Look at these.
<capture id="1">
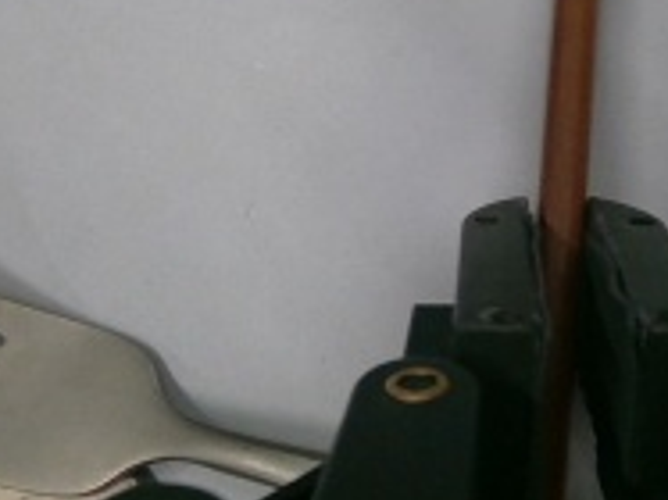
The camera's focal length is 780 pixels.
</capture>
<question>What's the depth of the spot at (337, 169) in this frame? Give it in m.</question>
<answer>Approximately 0.119 metres.</answer>
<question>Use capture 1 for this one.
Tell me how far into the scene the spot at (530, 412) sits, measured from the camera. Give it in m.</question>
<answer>About 0.071 metres.</answer>
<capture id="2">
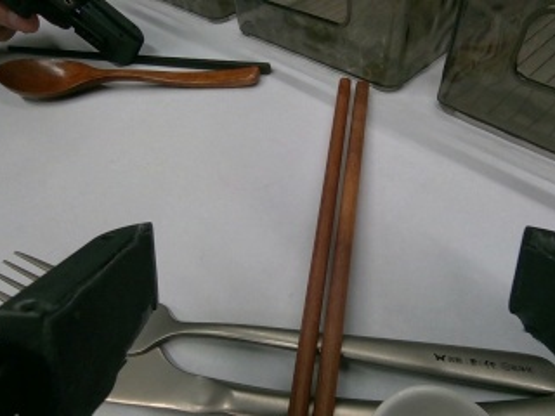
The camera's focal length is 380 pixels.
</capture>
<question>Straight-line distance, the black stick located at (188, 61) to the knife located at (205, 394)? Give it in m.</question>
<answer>They're about 0.229 metres apart.</answer>
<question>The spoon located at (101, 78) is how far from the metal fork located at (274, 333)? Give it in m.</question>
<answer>It's about 0.219 metres.</answer>
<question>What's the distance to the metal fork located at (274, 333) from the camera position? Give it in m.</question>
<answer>Its depth is about 0.132 metres.</answer>
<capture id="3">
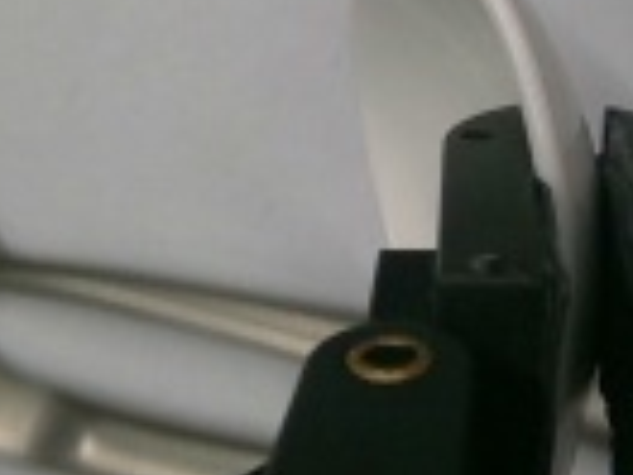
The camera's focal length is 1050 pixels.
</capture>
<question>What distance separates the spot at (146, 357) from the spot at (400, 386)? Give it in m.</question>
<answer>Estimated: 0.104 metres.</answer>
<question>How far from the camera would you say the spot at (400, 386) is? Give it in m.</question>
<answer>The camera is 0.067 metres from the spot at (400, 386).</answer>
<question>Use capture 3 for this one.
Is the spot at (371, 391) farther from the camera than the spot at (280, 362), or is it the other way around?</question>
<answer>The spot at (280, 362).</answer>
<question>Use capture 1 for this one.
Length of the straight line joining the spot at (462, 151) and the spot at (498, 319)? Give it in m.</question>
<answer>~0.048 metres</answer>
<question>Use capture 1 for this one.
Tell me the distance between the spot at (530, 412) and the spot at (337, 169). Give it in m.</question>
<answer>~0.058 metres</answer>
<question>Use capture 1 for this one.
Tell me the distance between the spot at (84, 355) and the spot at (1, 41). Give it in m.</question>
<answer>That's roughly 0.056 metres.</answer>
